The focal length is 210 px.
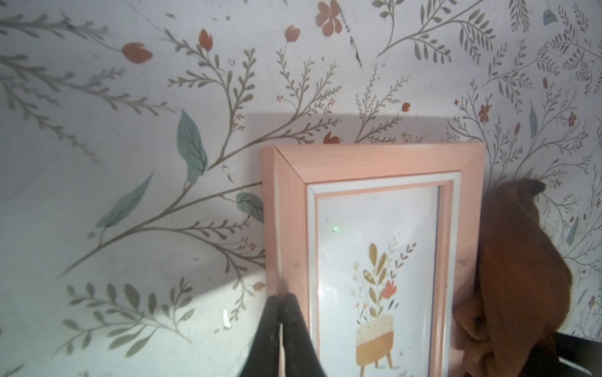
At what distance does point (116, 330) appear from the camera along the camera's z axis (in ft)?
0.296

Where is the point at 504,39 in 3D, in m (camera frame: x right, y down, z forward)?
(0.170, -0.108, 0.165)

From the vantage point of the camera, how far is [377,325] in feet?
0.431

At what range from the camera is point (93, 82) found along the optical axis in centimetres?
7.8

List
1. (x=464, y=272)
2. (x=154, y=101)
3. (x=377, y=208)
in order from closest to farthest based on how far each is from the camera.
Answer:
(x=154, y=101), (x=377, y=208), (x=464, y=272)

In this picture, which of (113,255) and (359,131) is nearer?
(113,255)

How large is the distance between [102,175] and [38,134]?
2.3 centimetres

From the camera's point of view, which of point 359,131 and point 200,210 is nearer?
point 200,210

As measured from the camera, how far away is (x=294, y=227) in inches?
3.94

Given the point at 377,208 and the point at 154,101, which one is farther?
the point at 377,208

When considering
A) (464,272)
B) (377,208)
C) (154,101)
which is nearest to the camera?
(154,101)

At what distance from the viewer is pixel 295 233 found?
10.1 centimetres

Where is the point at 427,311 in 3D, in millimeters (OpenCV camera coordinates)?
(96, 80, 145)

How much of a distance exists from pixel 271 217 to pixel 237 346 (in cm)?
6.8

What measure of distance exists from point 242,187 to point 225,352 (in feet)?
0.263

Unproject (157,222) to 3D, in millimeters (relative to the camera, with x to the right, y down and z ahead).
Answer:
(-56, 14, 90)

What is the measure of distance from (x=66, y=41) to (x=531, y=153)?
1.080 feet

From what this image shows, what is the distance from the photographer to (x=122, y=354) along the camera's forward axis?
9.2cm

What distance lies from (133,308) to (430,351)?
188 millimetres

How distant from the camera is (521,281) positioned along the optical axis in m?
0.129

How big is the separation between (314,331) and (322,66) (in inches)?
5.17

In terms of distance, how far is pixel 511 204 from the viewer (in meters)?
0.155

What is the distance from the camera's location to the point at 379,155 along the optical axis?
0.111 metres
